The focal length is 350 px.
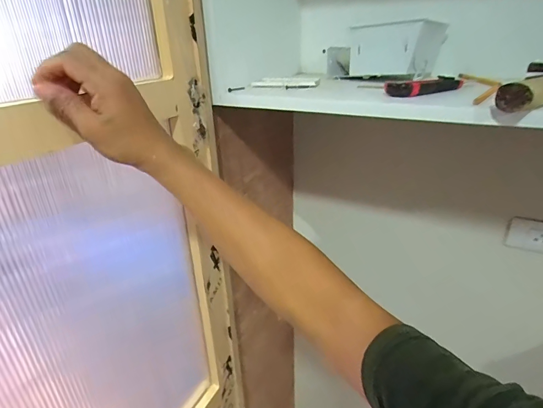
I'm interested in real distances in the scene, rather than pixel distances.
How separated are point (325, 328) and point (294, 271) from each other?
62mm

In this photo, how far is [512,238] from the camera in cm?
78.2

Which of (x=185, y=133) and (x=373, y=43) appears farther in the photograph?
(x=373, y=43)

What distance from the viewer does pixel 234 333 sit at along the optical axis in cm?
78.3

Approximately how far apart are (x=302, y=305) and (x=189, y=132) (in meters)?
0.34

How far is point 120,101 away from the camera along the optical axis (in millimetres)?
339

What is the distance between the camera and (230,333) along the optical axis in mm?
780

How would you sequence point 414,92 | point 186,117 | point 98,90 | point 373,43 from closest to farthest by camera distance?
point 98,90, point 414,92, point 186,117, point 373,43

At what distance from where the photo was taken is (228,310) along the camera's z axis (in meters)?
0.74

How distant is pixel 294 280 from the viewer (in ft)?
1.15

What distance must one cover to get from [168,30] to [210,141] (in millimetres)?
179

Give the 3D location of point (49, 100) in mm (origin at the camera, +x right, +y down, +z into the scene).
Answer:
(-212, -99, 339)

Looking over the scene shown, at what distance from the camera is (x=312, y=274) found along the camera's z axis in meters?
0.35

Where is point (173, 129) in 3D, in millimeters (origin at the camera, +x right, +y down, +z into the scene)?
(-152, -116, 549)

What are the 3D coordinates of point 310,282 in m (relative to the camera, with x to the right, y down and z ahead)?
(0.038, 0.078, 0.350)

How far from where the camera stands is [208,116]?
22.84 inches

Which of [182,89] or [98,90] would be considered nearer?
[98,90]

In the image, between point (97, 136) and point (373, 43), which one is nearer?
point (97, 136)

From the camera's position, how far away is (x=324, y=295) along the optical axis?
346 millimetres

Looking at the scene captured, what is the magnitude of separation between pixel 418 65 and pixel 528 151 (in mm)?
232

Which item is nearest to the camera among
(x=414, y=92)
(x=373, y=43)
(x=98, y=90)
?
(x=98, y=90)

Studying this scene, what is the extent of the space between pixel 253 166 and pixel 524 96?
516 mm

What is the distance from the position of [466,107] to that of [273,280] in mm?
316
